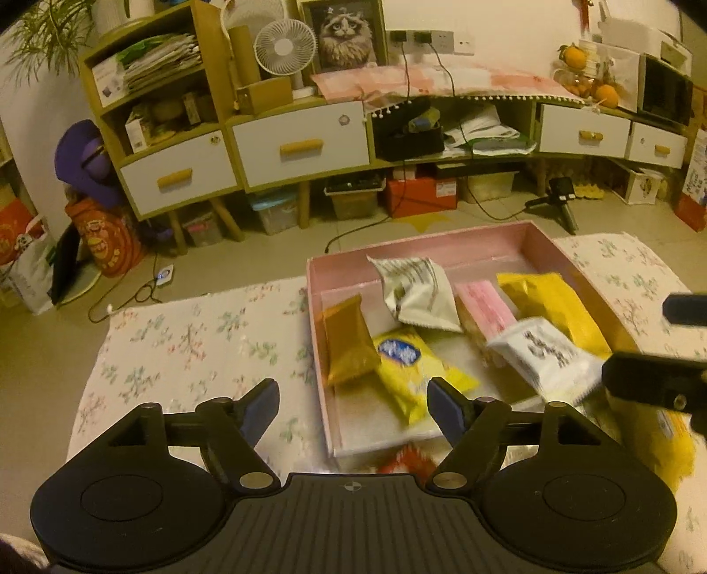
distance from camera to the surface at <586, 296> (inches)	10.0
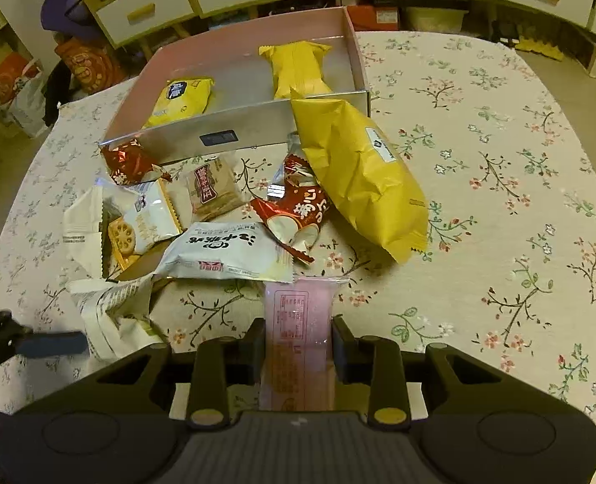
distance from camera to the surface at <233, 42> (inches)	13.4
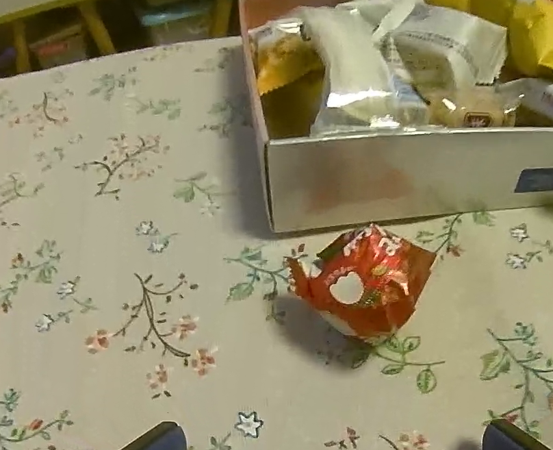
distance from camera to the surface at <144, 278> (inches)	8.4
